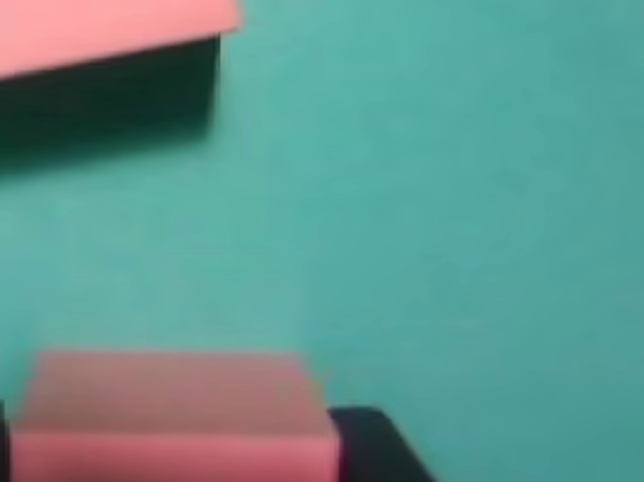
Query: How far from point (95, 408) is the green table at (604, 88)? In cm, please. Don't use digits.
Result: Seven centimetres
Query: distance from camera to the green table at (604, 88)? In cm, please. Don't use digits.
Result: Thirteen centimetres
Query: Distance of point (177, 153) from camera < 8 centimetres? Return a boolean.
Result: False
